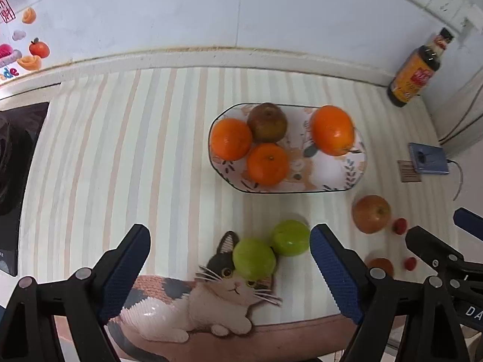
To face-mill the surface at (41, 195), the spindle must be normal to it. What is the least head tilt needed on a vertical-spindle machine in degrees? 0°.
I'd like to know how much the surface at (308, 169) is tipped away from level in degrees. 3°.
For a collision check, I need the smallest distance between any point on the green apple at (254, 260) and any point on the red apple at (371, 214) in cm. 15.1 centimeters.
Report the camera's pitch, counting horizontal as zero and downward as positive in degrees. 72°.
